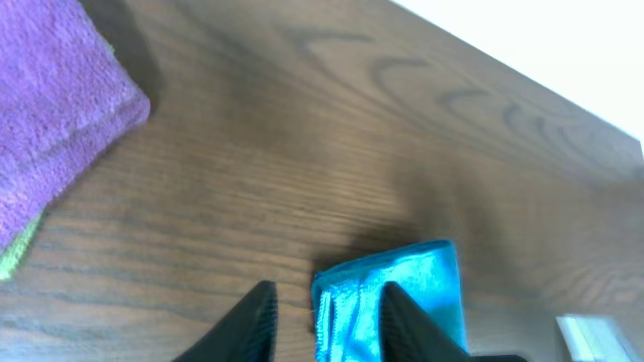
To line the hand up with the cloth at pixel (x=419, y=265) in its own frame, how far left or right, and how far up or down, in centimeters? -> 7.8 centimeters right and 10.8 centimeters down
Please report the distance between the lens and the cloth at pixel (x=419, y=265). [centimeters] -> 26.8 centimeters
